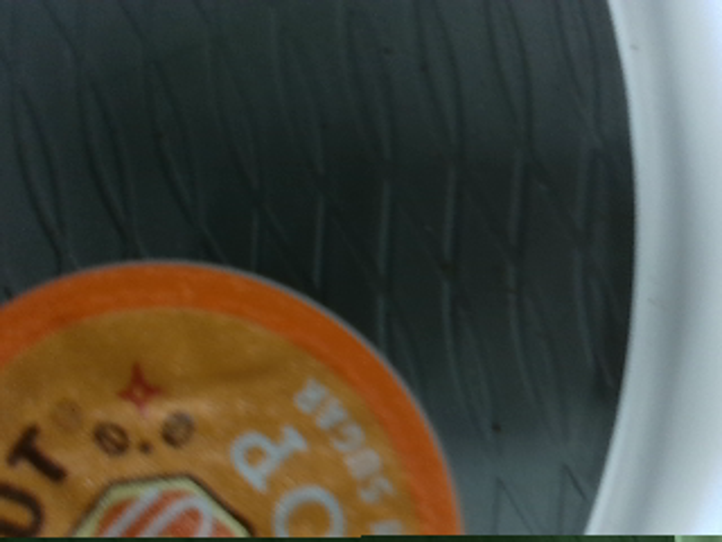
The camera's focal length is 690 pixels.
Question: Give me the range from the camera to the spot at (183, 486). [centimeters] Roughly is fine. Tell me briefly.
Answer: 6cm or so.

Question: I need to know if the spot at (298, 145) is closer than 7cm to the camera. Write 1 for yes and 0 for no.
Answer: 0

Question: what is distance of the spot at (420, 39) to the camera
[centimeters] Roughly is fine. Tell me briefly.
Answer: The spot at (420, 39) sits about 10cm away.

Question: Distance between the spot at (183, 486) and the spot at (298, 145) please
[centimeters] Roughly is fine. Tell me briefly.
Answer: Approximately 6cm.

